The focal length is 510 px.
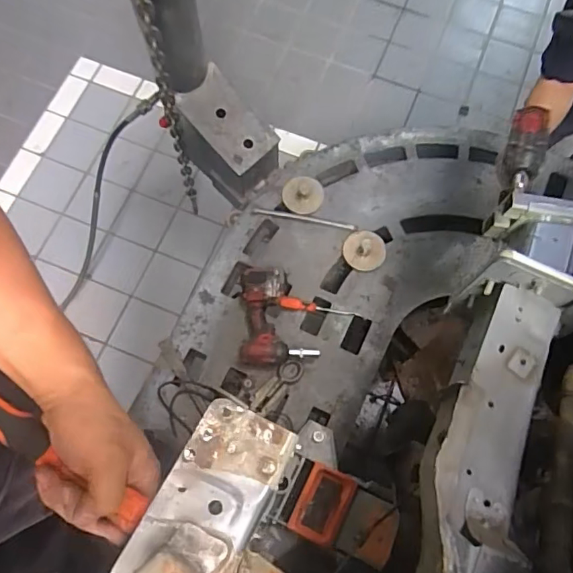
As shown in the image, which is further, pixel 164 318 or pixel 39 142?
pixel 39 142

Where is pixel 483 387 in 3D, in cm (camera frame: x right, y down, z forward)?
(26.6, 14.0, 68.8)

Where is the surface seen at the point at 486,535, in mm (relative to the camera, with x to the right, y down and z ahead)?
(232, 293, 578)

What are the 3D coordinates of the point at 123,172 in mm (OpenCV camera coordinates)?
(-699, -473, 2171)

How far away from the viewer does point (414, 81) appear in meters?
2.510

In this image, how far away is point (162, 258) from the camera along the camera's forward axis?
6.791 feet

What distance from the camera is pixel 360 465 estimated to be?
70.17 inches

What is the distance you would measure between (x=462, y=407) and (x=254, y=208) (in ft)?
3.394

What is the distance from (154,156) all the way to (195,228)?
385 mm

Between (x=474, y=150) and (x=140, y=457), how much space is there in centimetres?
159.7

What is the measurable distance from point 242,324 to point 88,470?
105.4 cm

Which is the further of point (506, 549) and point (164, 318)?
point (164, 318)

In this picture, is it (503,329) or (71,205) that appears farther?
(71,205)

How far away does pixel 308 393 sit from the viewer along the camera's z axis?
1.336 metres

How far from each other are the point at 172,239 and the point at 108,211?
31.0 cm

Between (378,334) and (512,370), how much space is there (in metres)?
0.735

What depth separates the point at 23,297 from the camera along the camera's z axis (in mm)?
361

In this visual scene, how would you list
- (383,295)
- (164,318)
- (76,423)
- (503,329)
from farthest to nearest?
(164,318) > (383,295) > (503,329) > (76,423)

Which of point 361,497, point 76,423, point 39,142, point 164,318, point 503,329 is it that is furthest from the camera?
point 39,142

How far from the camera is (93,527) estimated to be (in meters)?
0.348

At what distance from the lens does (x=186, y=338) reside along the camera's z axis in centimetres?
139.2

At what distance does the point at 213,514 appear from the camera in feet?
1.121

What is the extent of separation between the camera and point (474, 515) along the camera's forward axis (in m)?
0.592
